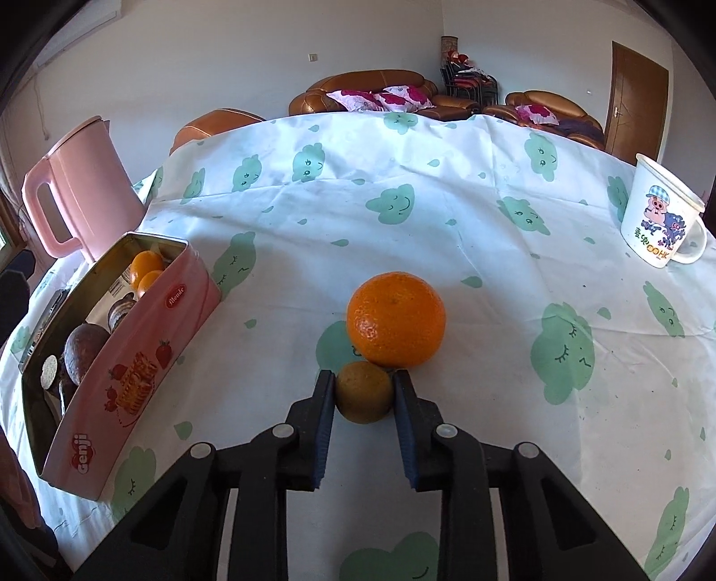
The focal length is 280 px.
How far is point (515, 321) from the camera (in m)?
0.141
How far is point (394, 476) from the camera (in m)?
0.100
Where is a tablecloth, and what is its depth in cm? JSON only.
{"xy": [447, 223], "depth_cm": 20.5}
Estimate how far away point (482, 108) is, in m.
2.609
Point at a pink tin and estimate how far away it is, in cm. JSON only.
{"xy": [134, 357], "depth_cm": 11.5}
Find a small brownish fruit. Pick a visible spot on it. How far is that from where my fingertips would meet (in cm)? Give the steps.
Where the fingertips would meet: at (363, 383), depth: about 12.9 cm
Small brownish fruit: at (364, 393), depth: about 10.5 cm
Ahead = object depth - fingertip depth = 10.5 - 12.9 = -2.4 cm
Right of the fingertips: about 0.0 cm
Down from the fingertips: about -0.2 cm
Straight-line distance = sqrt(ahead^2 + right^2 + down^2) = sqrt((-2.4)^2 + 0.0^2 + (-0.2)^2) = 2.4 cm
